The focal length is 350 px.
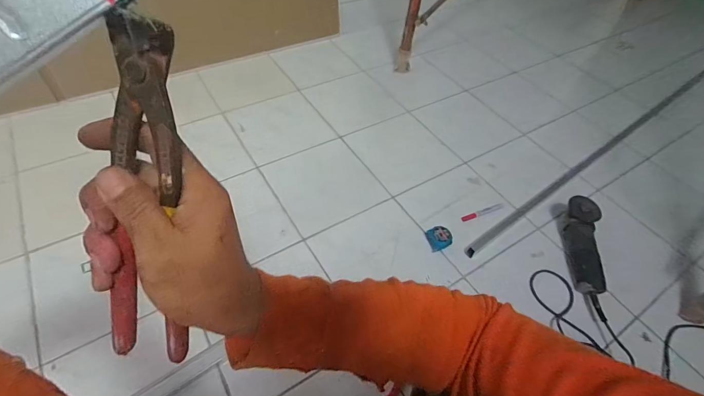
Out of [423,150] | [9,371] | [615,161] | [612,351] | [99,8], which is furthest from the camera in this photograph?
[615,161]

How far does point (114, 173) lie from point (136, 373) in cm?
60.2

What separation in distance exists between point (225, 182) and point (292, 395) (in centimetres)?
60.4

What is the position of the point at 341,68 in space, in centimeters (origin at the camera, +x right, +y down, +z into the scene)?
(-4.9, -54.9, 150.5)

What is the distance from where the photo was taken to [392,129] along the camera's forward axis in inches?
46.54

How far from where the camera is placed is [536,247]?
3.078ft

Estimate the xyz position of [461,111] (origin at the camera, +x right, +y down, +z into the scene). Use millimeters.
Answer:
(407, -323, 1324)

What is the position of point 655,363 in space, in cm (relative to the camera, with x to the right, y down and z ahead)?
(67.0, 36.7, 79.0)

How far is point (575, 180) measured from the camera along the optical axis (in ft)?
3.495

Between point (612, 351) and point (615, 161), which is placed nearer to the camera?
point (612, 351)

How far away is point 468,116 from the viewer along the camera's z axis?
4.302 ft

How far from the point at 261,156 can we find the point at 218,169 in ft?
0.432

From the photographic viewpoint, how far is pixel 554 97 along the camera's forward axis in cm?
141.2

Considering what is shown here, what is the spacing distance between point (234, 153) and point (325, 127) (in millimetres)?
307

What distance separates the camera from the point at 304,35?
1.596m

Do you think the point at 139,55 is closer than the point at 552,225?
Yes

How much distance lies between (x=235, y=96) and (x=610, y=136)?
4.450 feet

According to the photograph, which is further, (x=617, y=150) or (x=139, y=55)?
(x=617, y=150)

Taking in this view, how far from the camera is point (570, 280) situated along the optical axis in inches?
34.41

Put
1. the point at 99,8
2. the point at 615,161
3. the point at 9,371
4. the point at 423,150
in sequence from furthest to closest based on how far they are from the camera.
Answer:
the point at 615,161, the point at 423,150, the point at 9,371, the point at 99,8

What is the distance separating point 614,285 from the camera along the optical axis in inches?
37.91

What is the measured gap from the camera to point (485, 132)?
4.179 ft

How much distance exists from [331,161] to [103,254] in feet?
2.947
